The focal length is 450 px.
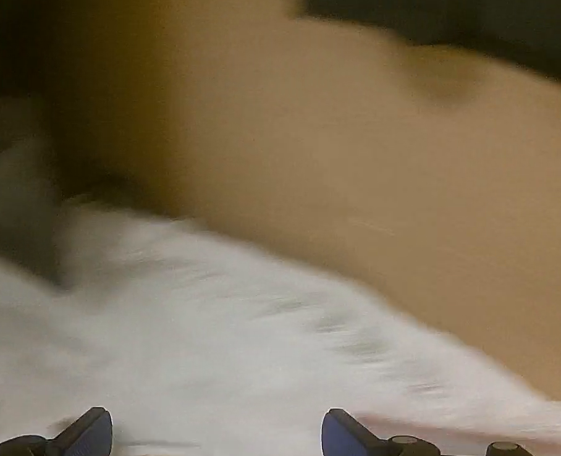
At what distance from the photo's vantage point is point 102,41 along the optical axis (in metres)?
0.370

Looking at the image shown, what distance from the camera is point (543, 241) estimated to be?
28.6cm

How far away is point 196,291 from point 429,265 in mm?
190

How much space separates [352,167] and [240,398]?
7.73 inches

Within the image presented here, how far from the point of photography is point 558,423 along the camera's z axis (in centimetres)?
31.5

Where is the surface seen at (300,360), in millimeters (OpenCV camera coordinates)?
(17, 103, 348)

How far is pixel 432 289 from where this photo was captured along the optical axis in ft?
1.127

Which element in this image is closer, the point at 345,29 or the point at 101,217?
the point at 345,29

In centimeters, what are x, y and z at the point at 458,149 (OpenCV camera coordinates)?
(12.0, -5.6, 29.0)

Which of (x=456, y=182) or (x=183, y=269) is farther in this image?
(x=183, y=269)

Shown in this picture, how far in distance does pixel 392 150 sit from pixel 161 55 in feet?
0.654

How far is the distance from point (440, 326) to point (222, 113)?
9.62 inches

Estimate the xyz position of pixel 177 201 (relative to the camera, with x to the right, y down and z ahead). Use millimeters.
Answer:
(-96, -26, 422)

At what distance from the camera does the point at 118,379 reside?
34.0cm

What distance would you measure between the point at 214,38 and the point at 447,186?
7.92 inches

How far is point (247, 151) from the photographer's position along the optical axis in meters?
0.365

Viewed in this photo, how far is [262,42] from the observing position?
31.4 centimetres

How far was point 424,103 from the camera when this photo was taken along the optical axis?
28.7 cm

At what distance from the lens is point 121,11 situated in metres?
0.346

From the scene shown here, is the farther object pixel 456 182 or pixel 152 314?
pixel 152 314

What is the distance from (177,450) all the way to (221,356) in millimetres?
87
